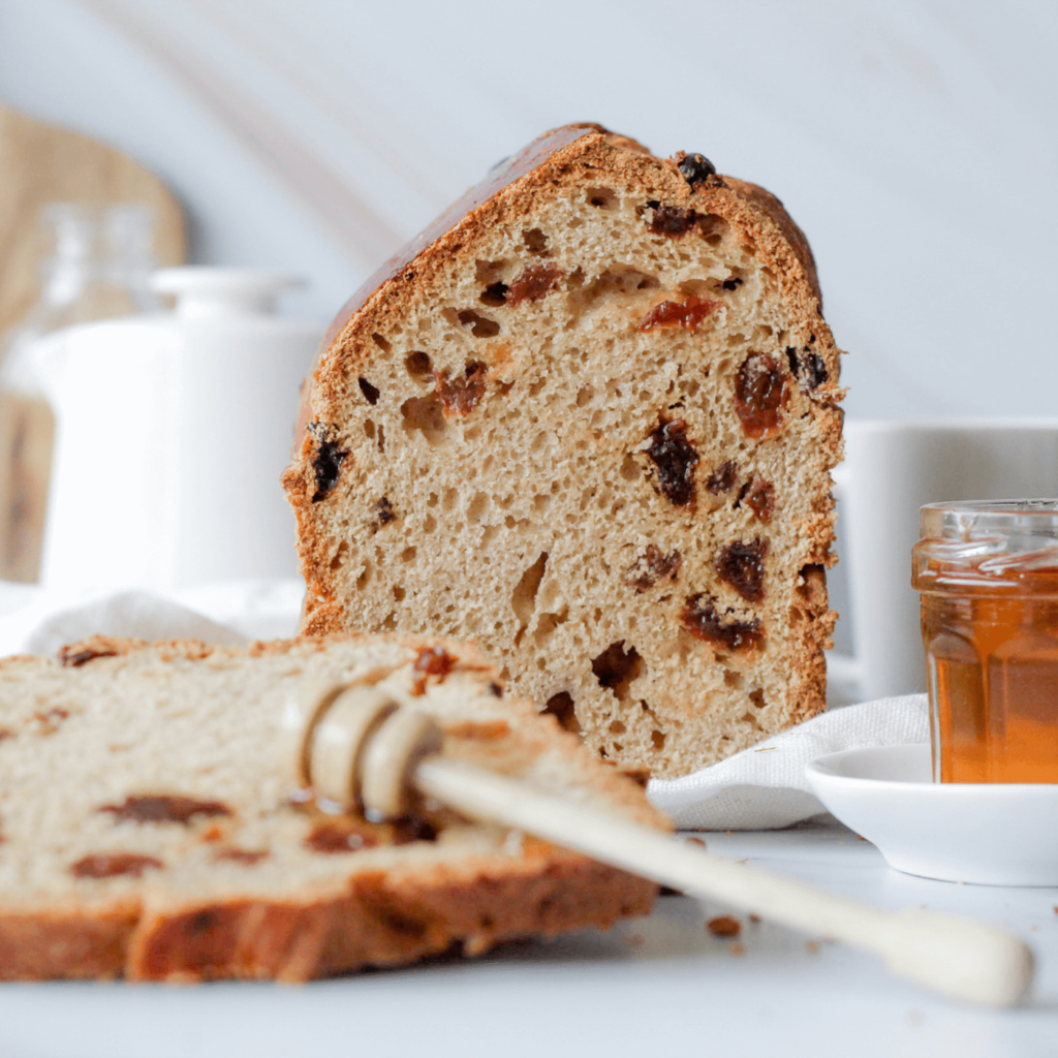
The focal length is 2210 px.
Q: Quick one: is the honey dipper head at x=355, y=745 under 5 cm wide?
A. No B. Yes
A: B
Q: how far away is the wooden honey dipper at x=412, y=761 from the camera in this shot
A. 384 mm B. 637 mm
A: A
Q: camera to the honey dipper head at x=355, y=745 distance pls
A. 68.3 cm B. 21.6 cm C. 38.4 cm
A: C
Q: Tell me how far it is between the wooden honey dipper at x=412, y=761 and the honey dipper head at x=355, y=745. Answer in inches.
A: 0.4 in
